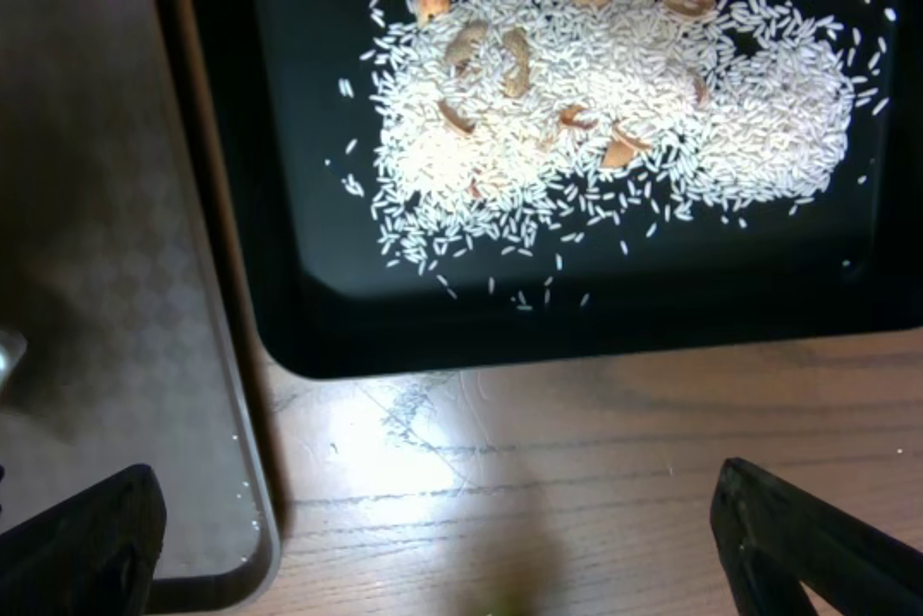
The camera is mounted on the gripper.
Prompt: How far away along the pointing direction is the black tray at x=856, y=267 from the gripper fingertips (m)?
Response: 0.155 m

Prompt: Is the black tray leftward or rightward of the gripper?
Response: Right

